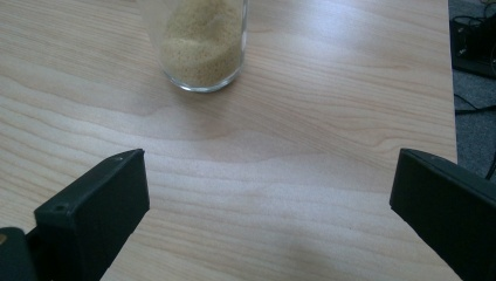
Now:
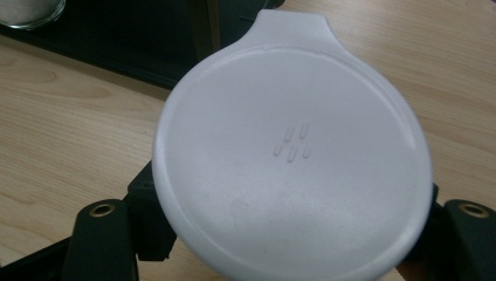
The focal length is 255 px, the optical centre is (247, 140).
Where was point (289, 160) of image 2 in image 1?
out of view
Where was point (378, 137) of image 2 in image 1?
out of view
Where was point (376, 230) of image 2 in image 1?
out of view
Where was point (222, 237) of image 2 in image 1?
out of view
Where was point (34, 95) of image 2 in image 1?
out of view
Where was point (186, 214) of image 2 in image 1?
out of view
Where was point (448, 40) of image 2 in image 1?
out of view
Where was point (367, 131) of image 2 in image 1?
out of view
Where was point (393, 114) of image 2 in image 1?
out of view
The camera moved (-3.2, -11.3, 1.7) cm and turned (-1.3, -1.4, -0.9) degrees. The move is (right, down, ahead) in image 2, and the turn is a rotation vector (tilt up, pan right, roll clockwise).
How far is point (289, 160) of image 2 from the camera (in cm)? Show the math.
In image 1: out of view, so can't triangulate
Depth by eye ≈ 6.8 cm
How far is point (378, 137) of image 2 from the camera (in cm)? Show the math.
In image 1: out of view, so can't triangulate
Depth by eye ≈ 7.0 cm
